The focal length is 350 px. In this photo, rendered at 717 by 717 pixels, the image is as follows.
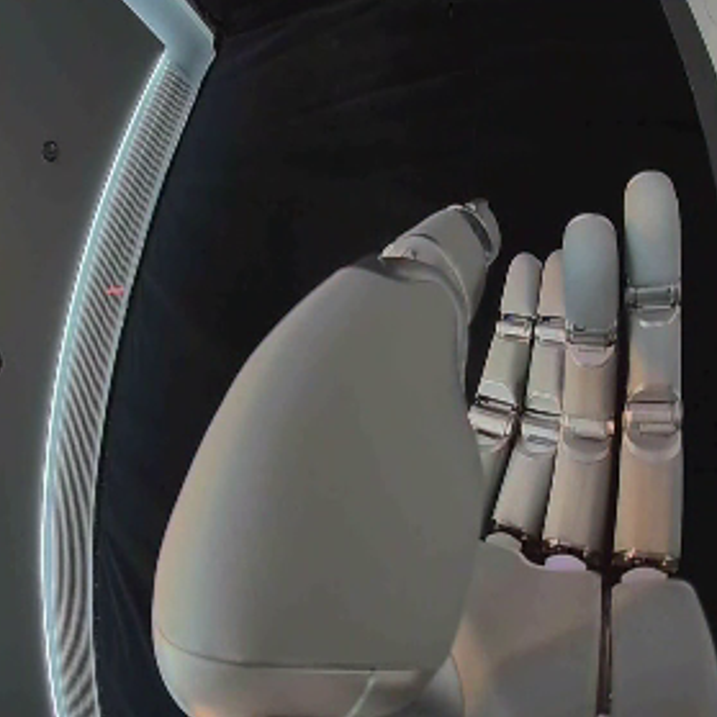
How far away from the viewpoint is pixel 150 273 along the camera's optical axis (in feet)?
4.208

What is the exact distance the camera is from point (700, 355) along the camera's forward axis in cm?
42.6

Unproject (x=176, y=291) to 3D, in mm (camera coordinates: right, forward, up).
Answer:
(-648, 1164, 178)

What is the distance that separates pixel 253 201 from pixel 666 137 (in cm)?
111.8

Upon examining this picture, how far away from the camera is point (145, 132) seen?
130.9 centimetres

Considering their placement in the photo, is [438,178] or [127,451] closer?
[438,178]

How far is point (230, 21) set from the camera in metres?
1.378

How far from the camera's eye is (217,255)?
1075mm

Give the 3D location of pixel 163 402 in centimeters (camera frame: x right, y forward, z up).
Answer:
(-66.0, 110.8, -12.1)

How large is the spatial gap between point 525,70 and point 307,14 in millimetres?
917

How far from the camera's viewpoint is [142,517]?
1.099 meters

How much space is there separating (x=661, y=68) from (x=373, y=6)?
2.957 feet

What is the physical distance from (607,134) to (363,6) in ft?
2.923

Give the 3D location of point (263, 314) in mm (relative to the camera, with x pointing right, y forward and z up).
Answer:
(-255, 931, 91)

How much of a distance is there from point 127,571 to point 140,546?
0.497ft

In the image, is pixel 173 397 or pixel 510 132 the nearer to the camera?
pixel 510 132

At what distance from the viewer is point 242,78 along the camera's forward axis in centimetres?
122.8

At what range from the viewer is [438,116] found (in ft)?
2.533

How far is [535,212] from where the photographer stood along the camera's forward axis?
630mm

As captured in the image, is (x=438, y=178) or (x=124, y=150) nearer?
(x=438, y=178)

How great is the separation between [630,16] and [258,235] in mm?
1157
